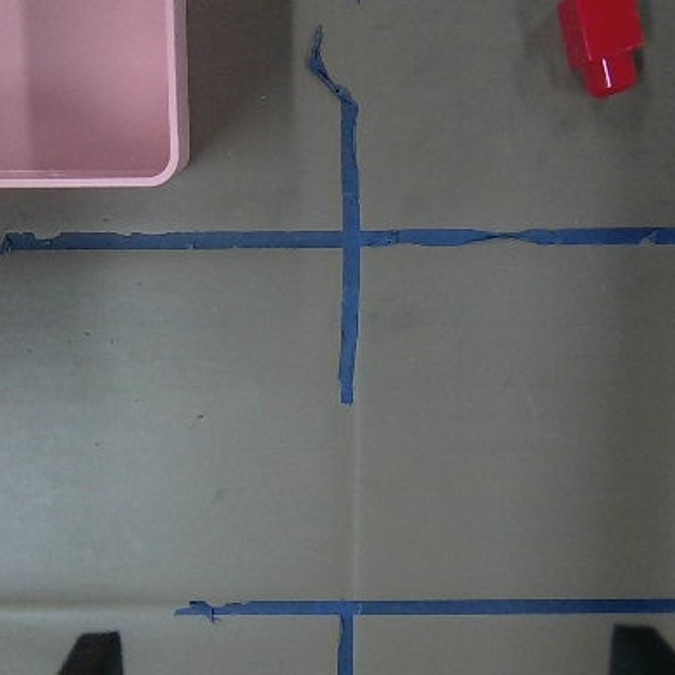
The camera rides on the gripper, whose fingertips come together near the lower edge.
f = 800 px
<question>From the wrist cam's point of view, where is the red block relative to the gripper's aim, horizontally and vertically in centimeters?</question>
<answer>Right 14.7 centimetres, then up 20.6 centimetres</answer>
